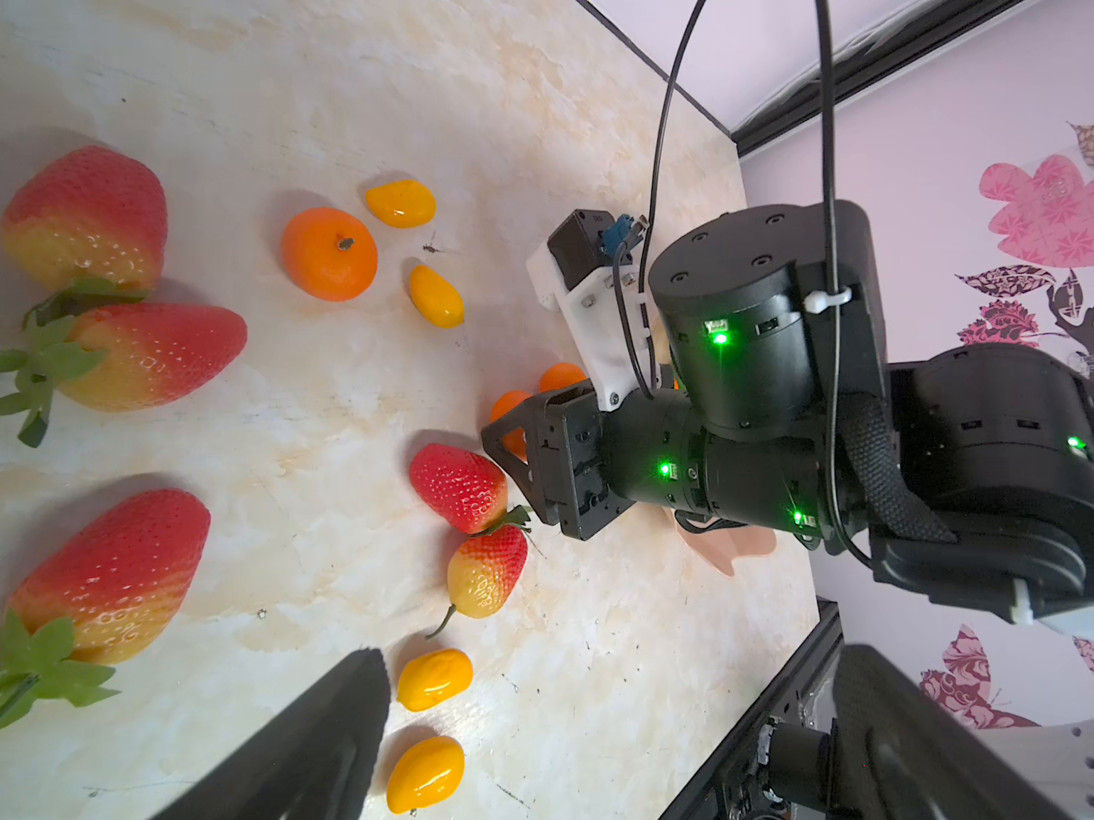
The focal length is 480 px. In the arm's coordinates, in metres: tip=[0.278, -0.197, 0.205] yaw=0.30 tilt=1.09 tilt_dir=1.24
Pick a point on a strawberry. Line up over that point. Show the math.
Strawberry: at (86, 223)
Where the gripper would land: (290, 626)
Gap right in the image ≈ -0.097 m
Gap up in the image ≈ 0.126 m
Image right, in the arm's axes = (cos(yaw), sin(yaw)) = (cos(0.30), sin(0.30)) = (0.955, 0.296)
Image up, in the arm's axes = (-sin(yaw), cos(yaw)) = (-0.296, 0.955)
Move = gap right * image right + gap up * image up = -0.097 * (0.955, 0.296) + 0.126 * (-0.296, 0.955) = (-0.130, 0.092) m
New position = tip + move = (0.278, -0.197) + (-0.130, 0.092) = (0.148, -0.105) m
Length of the move = sqrt((-0.130)^2 + 0.092^2) = 0.159 m
Lined up before moving (within 0.02 m)? 0.159 >= 0.02, so no
